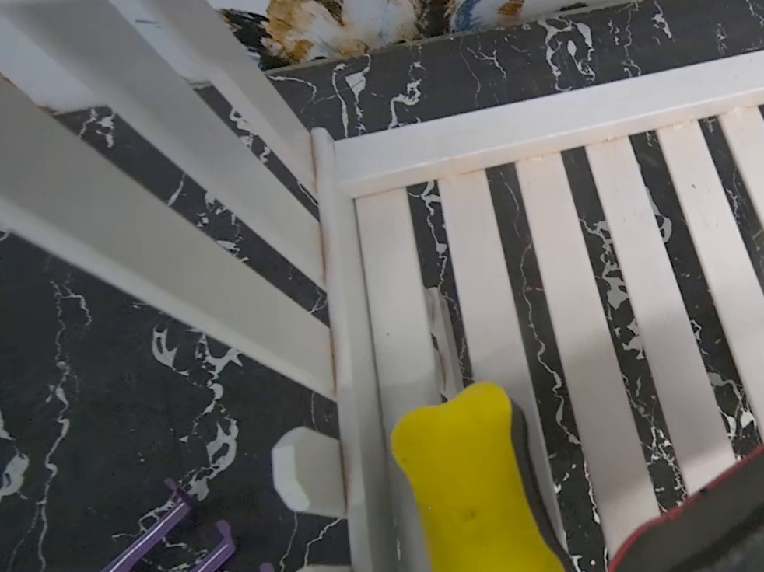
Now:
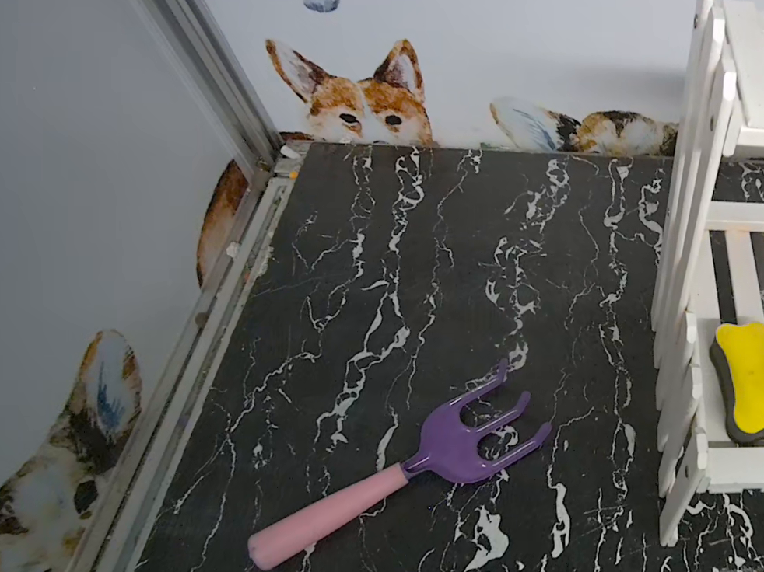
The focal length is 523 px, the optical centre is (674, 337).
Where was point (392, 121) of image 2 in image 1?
out of view
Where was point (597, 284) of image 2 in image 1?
hidden
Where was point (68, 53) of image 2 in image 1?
out of view
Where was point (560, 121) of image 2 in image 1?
[225, 22]
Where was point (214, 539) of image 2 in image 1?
out of view
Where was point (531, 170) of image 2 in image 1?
hidden
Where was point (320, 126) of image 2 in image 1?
out of view
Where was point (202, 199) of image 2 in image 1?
out of view
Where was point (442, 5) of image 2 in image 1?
out of view
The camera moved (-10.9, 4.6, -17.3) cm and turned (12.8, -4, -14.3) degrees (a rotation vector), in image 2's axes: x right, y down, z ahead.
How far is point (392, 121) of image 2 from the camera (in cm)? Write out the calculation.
In image 1: out of view, so can't triangulate
Depth ~ 59.2 cm
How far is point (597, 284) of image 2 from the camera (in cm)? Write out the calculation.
In image 1: hidden, so can't triangulate
Depth ~ 52.5 cm
